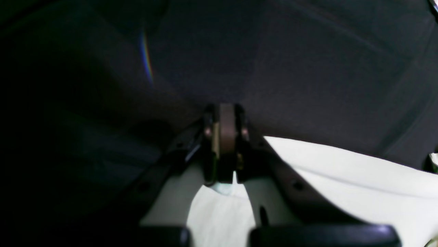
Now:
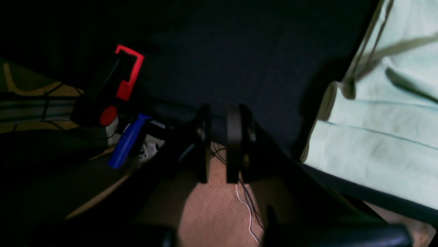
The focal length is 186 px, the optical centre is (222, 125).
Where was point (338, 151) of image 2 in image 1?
out of view
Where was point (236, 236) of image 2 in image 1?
out of view
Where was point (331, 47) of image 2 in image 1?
out of view
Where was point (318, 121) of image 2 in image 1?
out of view
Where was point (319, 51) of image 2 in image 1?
out of view
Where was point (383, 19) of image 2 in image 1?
out of view
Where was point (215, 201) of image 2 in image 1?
out of view
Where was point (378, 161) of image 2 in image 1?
out of view
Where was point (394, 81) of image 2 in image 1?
out of view
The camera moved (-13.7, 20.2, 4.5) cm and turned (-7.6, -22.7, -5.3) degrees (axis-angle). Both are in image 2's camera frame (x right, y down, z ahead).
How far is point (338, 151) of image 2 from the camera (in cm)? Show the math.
Same point in image 1: out of view, so can't triangulate
Estimated depth ≈ 18.7 cm
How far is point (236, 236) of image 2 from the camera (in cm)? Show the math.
Same point in image 1: out of view, so can't triangulate
Estimated depth ≈ 104.2 cm
